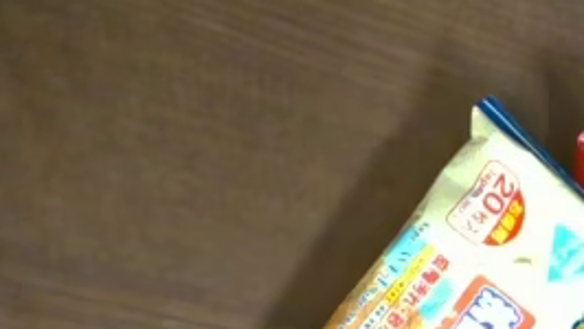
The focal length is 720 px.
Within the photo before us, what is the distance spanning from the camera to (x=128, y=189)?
370 millimetres

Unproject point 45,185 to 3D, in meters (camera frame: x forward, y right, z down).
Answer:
(0.367, -0.126, 0.011)

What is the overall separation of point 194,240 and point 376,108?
0.12 metres

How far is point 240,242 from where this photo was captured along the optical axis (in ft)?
1.23

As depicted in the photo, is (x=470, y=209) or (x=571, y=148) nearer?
(x=470, y=209)

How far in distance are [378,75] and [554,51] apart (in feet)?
0.32

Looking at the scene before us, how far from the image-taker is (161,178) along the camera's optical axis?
1.217 ft

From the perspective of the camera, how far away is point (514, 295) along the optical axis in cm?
34.0

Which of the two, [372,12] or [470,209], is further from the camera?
[372,12]

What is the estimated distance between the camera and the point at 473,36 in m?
0.38

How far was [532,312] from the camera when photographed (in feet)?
1.12

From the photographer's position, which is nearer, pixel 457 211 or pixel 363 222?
pixel 457 211

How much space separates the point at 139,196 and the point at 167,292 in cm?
5.2

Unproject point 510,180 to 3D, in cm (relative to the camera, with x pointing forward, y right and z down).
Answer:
(34.0, 10.5, 0.8)

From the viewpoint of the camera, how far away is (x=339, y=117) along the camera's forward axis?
37.8 centimetres

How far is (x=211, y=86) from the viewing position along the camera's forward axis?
0.37m

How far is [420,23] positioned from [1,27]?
0.711 feet

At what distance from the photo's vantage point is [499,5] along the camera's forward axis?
1.263 ft

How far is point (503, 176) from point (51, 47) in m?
0.23

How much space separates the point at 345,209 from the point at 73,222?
0.463 feet

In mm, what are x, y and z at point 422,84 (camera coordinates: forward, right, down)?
(381, 70, -43)
